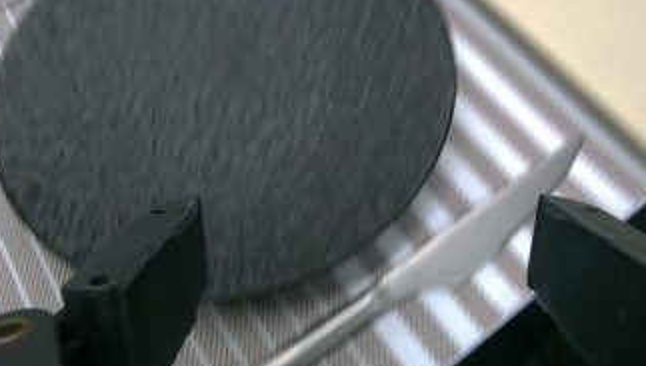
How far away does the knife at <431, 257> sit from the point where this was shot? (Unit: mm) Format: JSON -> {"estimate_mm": 186}
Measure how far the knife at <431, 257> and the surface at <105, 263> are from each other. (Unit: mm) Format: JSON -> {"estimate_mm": 142}
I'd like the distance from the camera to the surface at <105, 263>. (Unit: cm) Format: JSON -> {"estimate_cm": 7.1}
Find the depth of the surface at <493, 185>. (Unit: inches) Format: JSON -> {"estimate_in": 7.8}
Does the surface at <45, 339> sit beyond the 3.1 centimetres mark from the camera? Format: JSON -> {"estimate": true}
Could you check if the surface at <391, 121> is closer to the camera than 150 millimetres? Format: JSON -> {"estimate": false}
